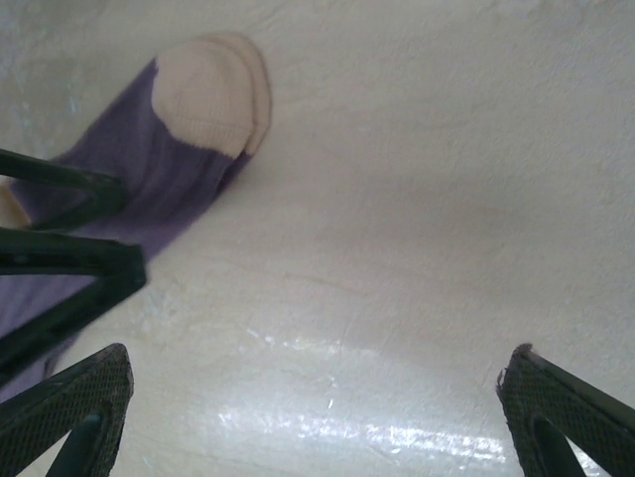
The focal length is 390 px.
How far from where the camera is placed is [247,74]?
18.5 cm

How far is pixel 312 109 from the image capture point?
6.89 inches

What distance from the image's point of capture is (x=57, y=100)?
22.6 cm

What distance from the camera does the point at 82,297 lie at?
0.120m

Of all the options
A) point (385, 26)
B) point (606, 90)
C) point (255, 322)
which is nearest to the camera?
point (606, 90)

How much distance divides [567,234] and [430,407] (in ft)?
0.283

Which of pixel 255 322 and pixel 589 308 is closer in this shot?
pixel 589 308

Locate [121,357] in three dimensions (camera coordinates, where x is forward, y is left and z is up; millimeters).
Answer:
(90, 45, -28)

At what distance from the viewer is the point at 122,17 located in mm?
209

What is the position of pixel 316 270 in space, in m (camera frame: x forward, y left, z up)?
(0.175, 0.000, -0.015)

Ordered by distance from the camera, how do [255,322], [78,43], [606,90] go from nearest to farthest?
[606,90] → [255,322] → [78,43]

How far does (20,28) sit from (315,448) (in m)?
0.290

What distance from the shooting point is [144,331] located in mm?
206

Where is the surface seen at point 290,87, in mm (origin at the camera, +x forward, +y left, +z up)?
(178, 11, 68)

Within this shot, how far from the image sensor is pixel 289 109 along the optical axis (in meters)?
0.179

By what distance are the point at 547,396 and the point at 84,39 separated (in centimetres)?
26.7

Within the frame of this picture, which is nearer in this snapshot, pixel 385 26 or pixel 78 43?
pixel 385 26

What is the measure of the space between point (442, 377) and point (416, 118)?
0.106 m

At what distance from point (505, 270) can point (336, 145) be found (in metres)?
0.086

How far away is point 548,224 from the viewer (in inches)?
5.72

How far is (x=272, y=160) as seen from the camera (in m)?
0.182

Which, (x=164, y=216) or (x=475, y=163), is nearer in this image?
(x=475, y=163)

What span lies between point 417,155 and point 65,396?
0.140 m
